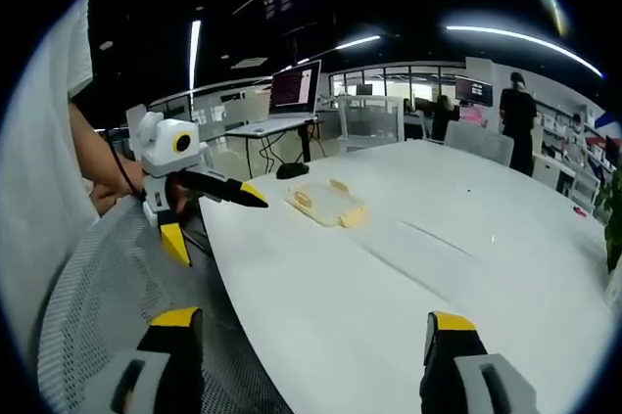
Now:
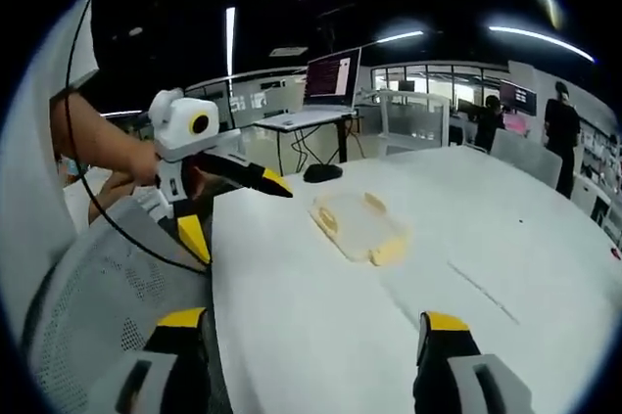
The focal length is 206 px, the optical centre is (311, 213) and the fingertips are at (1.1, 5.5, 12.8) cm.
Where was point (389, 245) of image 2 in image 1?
[354, 212]
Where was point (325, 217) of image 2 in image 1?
[300, 198]
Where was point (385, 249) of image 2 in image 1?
[351, 215]
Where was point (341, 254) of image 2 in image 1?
[316, 223]
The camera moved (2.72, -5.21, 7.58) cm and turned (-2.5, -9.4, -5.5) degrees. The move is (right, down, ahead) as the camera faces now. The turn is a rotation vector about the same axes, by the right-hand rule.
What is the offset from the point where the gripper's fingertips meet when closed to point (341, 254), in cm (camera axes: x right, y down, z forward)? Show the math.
In image 1: (316, 223)
Lens distortion: small
With the camera's turn undone = (316, 223) rotated by (2.5, 9.4, 5.5) degrees = (350, 216)
Shift in y = 216 − 254 = -38 px
Pixels from centre = 216 − 213 = 3 px
Depth = (focal length × move down − pixels from centre × move ahead) / shift = (206 × (-5.21) − 3 × 7.58) / (-38) = (-1073.26 − 22.74) / (-38) = -1096 / (-38) = 28.8 cm
Right of the camera ≈ 4.3 cm
Down from the camera ≈ 6.0 cm
Offset = (right, down, depth) − fingertips = (4.3, 6.0, 28.8) − (1.1, 5.5, 12.8) = (3.2, 0.5, 16.0) cm
Would closing now pinch that exact spot? no
